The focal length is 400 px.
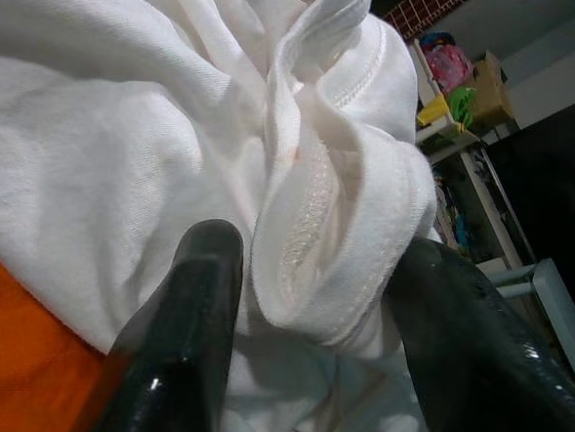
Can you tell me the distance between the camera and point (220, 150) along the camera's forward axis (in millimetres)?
113

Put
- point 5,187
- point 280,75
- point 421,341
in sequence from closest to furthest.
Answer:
point 421,341 → point 5,187 → point 280,75

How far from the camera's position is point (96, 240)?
0.094 metres

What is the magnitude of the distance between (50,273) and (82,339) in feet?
0.062

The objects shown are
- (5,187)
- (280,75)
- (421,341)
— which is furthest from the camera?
(280,75)

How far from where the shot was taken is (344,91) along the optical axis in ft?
0.420

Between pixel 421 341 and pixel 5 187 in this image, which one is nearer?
pixel 421 341

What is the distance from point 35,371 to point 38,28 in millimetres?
82

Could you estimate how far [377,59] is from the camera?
140mm

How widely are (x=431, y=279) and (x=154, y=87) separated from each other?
8.4 centimetres

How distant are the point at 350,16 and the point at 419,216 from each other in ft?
0.266

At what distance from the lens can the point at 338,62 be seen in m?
0.131

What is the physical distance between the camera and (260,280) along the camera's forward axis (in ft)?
0.285

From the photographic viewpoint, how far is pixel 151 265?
9.5 centimetres

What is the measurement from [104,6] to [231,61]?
0.038 meters

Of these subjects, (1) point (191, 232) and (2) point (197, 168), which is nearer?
(1) point (191, 232)

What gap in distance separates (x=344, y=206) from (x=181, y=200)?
4.1 centimetres

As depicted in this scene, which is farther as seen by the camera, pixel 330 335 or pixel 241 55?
pixel 241 55

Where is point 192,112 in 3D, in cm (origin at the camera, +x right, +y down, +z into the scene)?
(-2.6, -2.8, 11.0)

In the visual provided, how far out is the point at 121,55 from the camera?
0.332ft

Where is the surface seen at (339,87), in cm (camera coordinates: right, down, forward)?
(1.7, -4.1, 12.8)

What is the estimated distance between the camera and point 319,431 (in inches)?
5.07

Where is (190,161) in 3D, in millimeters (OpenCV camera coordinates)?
(-25, -14, 102)
